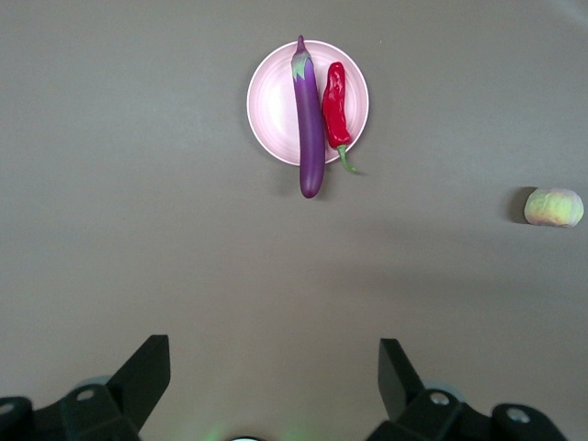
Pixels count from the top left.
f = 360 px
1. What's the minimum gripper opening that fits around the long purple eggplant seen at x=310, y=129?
0.037 m
